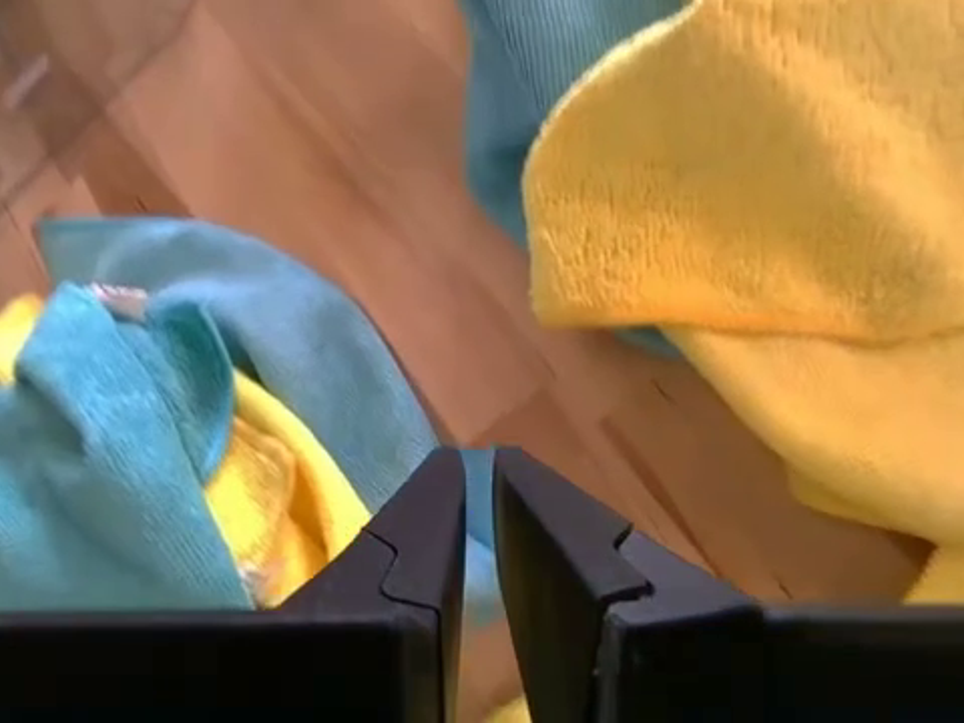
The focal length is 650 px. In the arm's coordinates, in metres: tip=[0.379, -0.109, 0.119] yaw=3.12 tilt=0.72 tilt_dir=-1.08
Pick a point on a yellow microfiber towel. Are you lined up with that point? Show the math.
Yellow microfiber towel: pixel (792, 161)
Spot straight below the gripper: (600, 500)
Error right in the image ≈ 0.061 m
Error up in the image ≈ 0.078 m
Image right, in the arm's axes = (cos(yaw), sin(yaw)) = (cos(3.12), sin(3.12)) = (-1.000, 0.022)
Image up, in the arm's axes = (-sin(yaw), cos(yaw)) = (-0.022, -1.000)
Move = error right × image right + error up × image up = 0.061 × (-1.000, 0.022) + 0.078 × (-0.022, -1.000) = (-0.063, -0.077) m
Target = tip + move = (0.379, -0.109) + (-0.063, -0.077) = (0.316, -0.186) m
Distance to move = √((-0.063)² + (-0.077)²) = 0.099 m
Lined up (within 0.02 m)? 0.099 ≥ 0.02, so no
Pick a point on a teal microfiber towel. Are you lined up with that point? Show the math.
Teal microfiber towel: pixel (33, 511)
Spot straight below the gripper: (600, 500)
Error right in the image ≈ -0.156 m
Error up in the image ≈ -0.003 m
Image right, in the arm's axes = (cos(yaw), sin(yaw)) = (cos(3.12), sin(3.12)) = (-1.000, 0.022)
Image up, in the arm's axes = (-sin(yaw), cos(yaw)) = (-0.022, -1.000)
Move = error right × image right + error up × image up = -0.156 × (-1.000, 0.022) + (-0.003) × (-0.022, -1.000) = (0.156, 0.000) m
Target = tip + move = (0.379, -0.109) + (0.156, 0.000) = (0.535, -0.109) m
Distance to move = √(0.156² + 0.000²) = 0.156 m
Lined up (within 0.02 m)? 0.156 ≥ 0.02, so no
